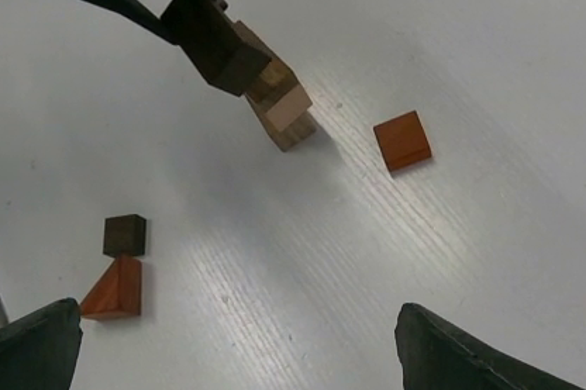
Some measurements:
**If the camera photo were rotated 180 degrees, which side of the tan block near 282,110 would the reddish wedge appear on: left or right?**
right

**Would pushing the reddish wedge to the right, as seen from the camera, move it toward the reddish-brown cube near 403,140?**
yes

**Panning which way, right or left, would be sensible if you want the reddish-brown cube near 403,140 centred in the shot?**
right

